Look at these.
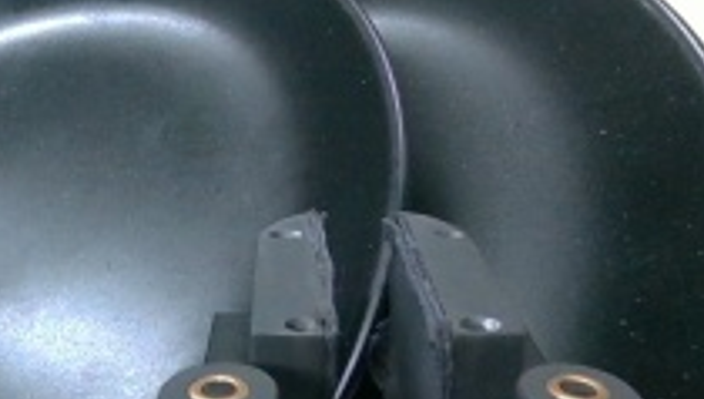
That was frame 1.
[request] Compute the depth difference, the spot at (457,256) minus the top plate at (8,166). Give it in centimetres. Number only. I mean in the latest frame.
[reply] -10.2
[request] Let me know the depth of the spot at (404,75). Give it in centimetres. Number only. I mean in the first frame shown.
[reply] 16.9
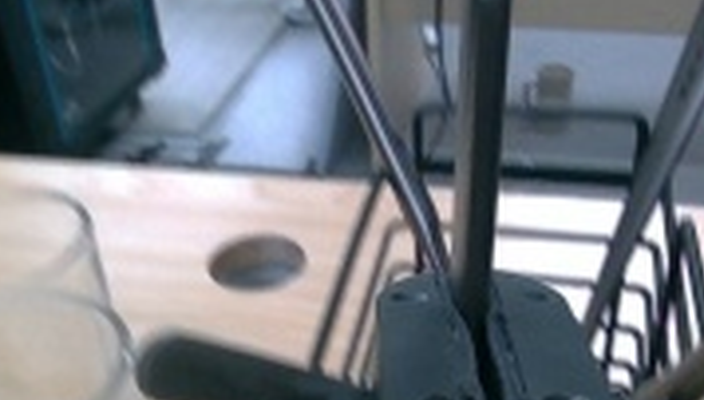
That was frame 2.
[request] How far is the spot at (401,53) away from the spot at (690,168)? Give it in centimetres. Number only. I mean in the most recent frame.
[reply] 65.8
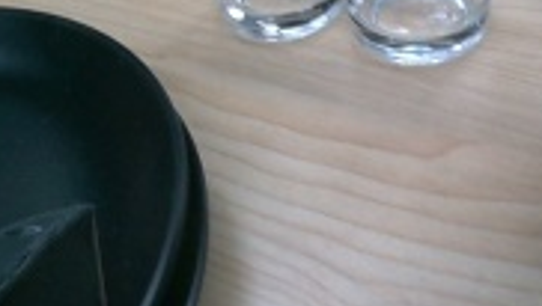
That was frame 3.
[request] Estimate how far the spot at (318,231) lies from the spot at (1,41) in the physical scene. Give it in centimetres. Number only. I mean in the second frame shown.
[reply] 125.9
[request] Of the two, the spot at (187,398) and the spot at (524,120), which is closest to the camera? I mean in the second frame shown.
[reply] spot at (187,398)
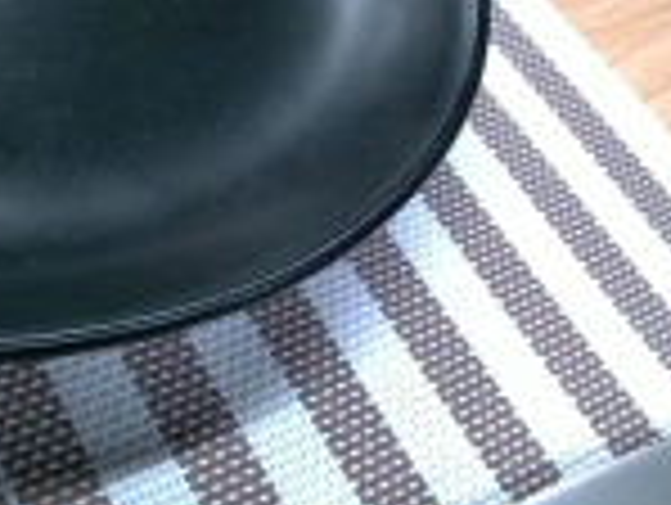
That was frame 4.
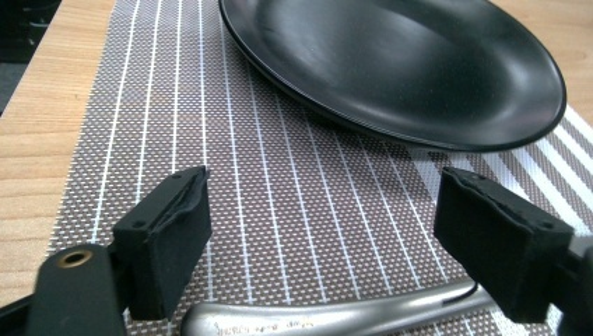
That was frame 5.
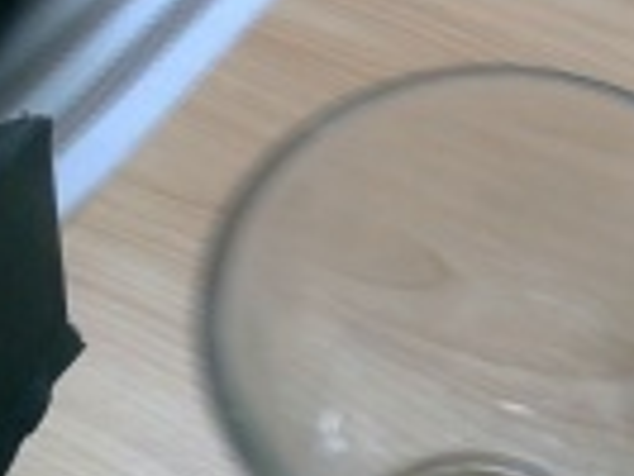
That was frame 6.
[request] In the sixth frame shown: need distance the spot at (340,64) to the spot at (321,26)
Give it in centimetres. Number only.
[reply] 1.6
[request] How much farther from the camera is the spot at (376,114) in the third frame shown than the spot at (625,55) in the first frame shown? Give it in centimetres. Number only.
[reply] 10.7
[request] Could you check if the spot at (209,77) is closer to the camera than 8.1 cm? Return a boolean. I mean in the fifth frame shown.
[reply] False
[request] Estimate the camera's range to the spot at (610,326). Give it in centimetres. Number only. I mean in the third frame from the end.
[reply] 18.7
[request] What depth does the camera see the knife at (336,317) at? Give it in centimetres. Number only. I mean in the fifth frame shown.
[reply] 8.6
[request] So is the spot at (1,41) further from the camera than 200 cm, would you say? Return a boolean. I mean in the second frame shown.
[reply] False
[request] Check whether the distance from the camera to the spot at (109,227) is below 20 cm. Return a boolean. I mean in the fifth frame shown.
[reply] True
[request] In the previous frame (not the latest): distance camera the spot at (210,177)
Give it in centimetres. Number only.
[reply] 12.8
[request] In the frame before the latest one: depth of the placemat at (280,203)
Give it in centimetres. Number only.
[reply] 12.7
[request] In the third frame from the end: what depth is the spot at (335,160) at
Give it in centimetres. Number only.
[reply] 15.7
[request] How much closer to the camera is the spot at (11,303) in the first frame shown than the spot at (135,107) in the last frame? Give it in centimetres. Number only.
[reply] 10.8
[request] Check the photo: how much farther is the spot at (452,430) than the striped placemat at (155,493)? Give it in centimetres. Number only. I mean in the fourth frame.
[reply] 2.6
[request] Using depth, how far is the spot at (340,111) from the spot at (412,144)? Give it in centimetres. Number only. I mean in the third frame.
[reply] 3.2
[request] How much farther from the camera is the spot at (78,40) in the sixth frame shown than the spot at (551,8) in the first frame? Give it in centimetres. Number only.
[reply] 14.5
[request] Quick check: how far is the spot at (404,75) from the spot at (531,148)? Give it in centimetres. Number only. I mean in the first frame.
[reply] 4.0
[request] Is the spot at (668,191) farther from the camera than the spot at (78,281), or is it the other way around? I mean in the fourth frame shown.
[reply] spot at (668,191)
